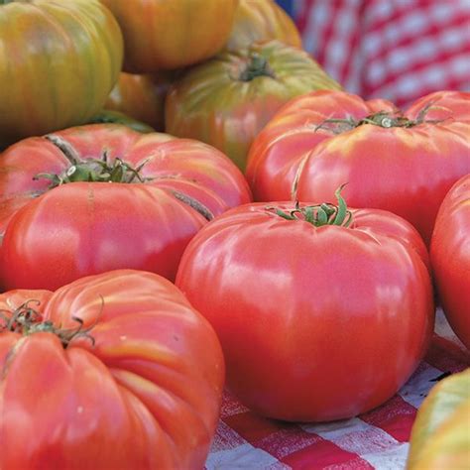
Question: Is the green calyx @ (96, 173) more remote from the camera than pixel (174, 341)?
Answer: yep

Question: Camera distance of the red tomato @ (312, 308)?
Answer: Estimated at 55.1 centimeters.

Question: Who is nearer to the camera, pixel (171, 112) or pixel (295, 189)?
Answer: The closer one is pixel (295, 189).

